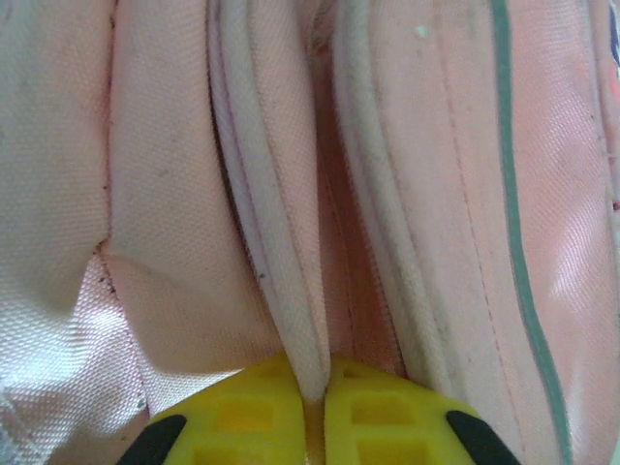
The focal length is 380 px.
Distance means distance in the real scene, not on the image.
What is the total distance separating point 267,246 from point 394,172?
3.1 centimetres

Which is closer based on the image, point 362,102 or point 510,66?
point 362,102

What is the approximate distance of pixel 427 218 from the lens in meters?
0.08

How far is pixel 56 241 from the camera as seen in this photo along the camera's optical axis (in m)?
0.07

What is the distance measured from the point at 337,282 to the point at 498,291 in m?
0.05

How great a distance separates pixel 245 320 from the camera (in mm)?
87

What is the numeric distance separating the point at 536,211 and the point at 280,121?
9.3 centimetres

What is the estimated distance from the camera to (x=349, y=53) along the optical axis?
0.08 meters

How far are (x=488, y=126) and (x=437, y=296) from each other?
5.2cm

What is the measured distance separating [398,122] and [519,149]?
0.06m

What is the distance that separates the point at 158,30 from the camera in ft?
0.24

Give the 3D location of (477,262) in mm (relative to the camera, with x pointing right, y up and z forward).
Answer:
(42, -8, 96)

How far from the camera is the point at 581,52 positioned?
123mm

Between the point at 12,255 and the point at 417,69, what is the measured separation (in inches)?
3.59

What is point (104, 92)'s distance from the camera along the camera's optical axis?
0.08 metres

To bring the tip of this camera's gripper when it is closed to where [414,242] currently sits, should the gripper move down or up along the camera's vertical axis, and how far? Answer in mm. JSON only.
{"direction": "up", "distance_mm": 33}

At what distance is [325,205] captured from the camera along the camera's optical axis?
91mm

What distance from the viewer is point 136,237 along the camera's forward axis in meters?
0.08

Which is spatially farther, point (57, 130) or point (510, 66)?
point (510, 66)

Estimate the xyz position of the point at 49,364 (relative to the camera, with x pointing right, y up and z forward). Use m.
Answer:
(-0.053, -0.027, 0.077)

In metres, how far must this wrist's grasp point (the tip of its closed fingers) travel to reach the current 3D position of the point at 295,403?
0.03

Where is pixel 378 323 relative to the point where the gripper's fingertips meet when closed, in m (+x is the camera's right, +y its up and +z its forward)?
(0.015, 0.013, -0.003)

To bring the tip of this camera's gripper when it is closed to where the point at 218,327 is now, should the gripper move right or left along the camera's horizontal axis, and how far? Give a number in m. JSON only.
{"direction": "left", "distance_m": 0.023}

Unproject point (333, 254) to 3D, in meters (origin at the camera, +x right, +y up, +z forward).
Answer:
(0.006, -0.005, 0.093)
